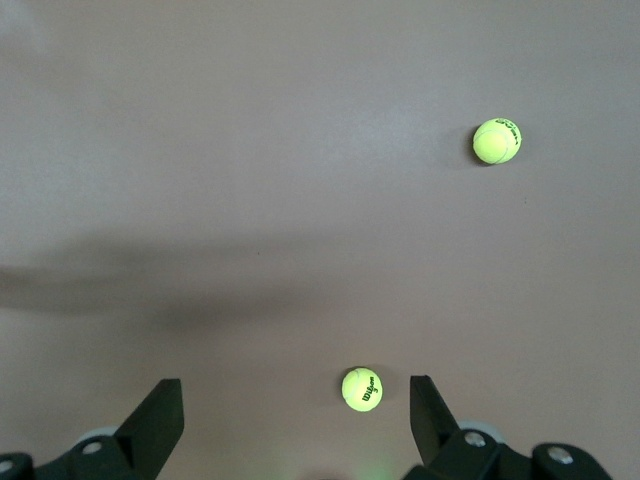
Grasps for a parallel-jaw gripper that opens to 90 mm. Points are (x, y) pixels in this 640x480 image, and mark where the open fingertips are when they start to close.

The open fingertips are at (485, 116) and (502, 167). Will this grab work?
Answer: Yes

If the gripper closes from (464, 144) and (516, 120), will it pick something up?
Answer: Yes

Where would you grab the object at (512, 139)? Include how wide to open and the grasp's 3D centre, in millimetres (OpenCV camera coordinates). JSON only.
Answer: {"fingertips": [[489, 114], [498, 169]], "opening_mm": 85, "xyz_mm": [264, -154, 594]}

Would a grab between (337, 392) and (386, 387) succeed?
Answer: Yes

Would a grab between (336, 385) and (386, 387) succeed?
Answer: Yes

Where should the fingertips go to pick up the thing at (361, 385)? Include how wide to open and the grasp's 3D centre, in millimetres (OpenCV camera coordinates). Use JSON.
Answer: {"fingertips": [[336, 389], [386, 382]], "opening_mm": 85, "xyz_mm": [66, 247, 658]}

